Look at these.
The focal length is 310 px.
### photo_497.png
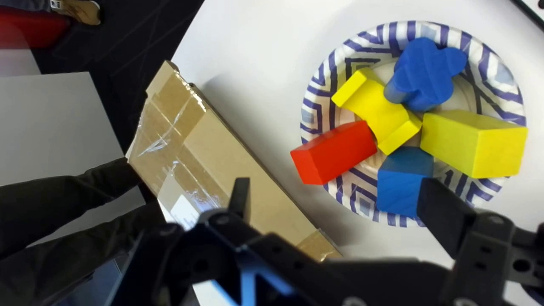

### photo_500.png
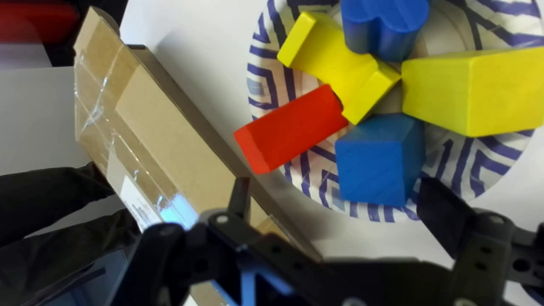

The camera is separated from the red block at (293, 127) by 17.0cm.
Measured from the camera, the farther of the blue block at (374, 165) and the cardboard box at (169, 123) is the cardboard box.
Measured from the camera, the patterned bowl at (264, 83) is 19.2cm away.
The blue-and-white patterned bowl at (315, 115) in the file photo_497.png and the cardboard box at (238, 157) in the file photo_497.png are 7.5cm apart.
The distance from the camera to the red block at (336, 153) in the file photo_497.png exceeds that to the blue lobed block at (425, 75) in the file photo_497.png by 4.1cm.
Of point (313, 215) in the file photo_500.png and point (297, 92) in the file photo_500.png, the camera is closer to point (297, 92) in the file photo_500.png.
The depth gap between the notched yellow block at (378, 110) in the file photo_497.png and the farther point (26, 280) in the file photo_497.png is 60.1cm.
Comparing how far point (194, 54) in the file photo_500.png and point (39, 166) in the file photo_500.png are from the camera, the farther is point (39, 166) in the file photo_500.png.
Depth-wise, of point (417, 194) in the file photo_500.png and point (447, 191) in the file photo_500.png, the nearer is point (447, 191) in the file photo_500.png.
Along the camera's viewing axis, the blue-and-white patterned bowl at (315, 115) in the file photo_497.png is 24.8cm out.
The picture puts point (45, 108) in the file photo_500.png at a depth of 136.9cm.
